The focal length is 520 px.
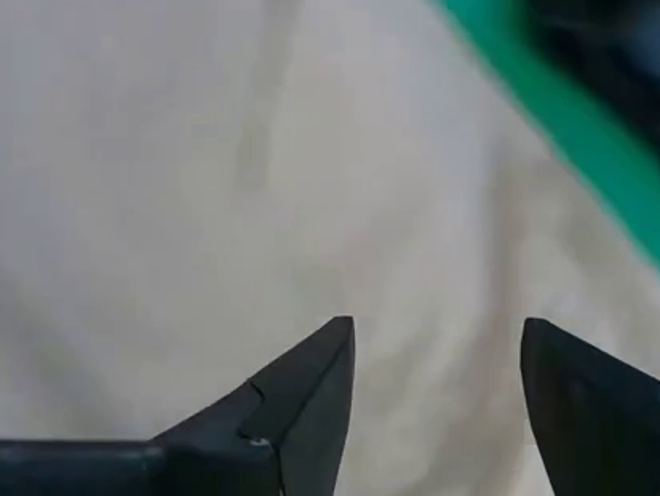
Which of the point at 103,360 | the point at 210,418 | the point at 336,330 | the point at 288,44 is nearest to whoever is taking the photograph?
the point at 210,418

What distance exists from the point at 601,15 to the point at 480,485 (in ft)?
0.959

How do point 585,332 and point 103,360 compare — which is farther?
point 585,332

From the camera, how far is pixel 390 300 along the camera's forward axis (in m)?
0.227

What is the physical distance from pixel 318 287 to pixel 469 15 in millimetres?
206

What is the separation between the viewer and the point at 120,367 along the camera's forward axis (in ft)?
0.570

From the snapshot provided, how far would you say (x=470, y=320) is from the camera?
0.242 meters

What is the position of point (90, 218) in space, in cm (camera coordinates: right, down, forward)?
(-8.1, -1.0, 18.3)

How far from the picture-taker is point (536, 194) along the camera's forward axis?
0.291 metres

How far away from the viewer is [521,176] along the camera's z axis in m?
0.289

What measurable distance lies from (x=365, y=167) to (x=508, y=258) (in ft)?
0.304

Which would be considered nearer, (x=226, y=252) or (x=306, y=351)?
(x=306, y=351)

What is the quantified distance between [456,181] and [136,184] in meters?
0.154

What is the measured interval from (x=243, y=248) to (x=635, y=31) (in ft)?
0.950

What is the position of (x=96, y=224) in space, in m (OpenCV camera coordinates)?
(-0.079, -0.008, 0.184)

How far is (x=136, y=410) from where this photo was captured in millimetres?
172

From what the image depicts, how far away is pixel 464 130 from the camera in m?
0.279

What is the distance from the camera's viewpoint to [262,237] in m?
0.209

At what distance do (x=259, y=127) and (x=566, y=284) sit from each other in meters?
0.187

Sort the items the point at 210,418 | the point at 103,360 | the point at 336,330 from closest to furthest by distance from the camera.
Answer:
the point at 210,418, the point at 336,330, the point at 103,360

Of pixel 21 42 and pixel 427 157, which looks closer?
pixel 21 42

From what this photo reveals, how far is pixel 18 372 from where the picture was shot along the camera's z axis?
6.35 inches

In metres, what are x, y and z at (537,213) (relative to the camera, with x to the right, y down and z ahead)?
(0.119, -0.020, 0.287)
